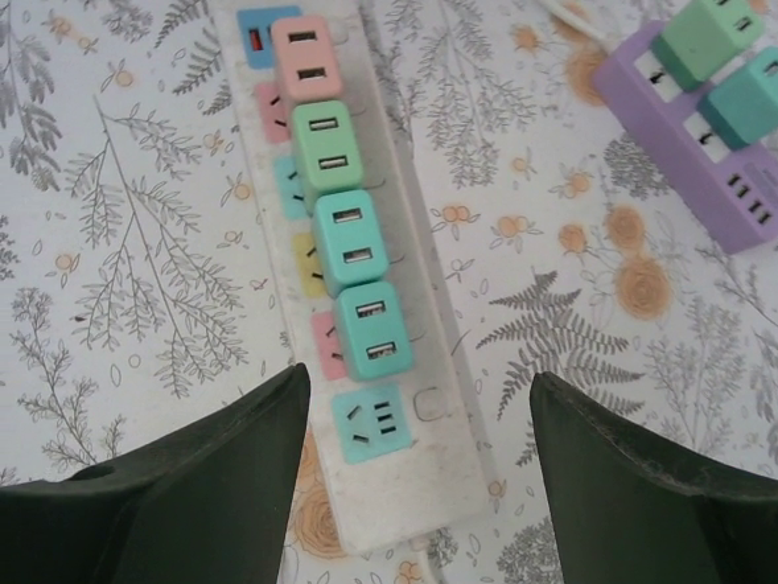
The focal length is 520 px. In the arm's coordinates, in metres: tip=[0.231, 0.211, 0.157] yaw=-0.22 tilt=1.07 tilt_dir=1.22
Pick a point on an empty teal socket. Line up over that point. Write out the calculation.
Empty teal socket: pixel (370, 423)
Spot straight below the gripper: (369, 394)
Error right in the image ≈ 0.001 m
Error up in the image ≈ -0.015 m
Image right, in the arm's axes = (cos(yaw), sin(yaw)) = (cos(-0.22), sin(-0.22)) = (0.976, -0.218)
Image up, in the arm's axes = (-sin(yaw), cos(yaw)) = (0.218, 0.976)
Move = error right · image right + error up · image up = 0.001 · (0.976, -0.218) + (-0.015) · (0.218, 0.976) = (-0.002, -0.015) m
Goal = tip + move = (0.231, 0.211) + (-0.002, -0.015) = (0.229, 0.196) m
Distance to move = √((-0.002)² + (-0.015)²) = 0.015 m
Lined up before the move (within 0.02 m)? 0.015 < 0.02, so yes
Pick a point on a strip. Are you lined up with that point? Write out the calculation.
Strip: pixel (443, 461)
Spot straight below the gripper: (369, 394)
Error right in the image ≈ 0.038 m
Error up in the image ≈ -0.033 m
Image right, in the arm's axes = (cos(yaw), sin(yaw)) = (cos(-0.22), sin(-0.22)) = (0.976, -0.218)
Image up, in the arm's axes = (-sin(yaw), cos(yaw)) = (0.218, 0.976)
Move = error right · image right + error up · image up = 0.038 · (0.976, -0.218) + (-0.033) · (0.218, 0.976) = (0.030, -0.040) m
Goal = tip + move = (0.231, 0.211) + (0.030, -0.040) = (0.261, 0.171) m
Distance to move = √(0.030² + (-0.040)²) = 0.050 m
Lined up (within 0.02 m)? 0.050 ≥ 0.02, so no
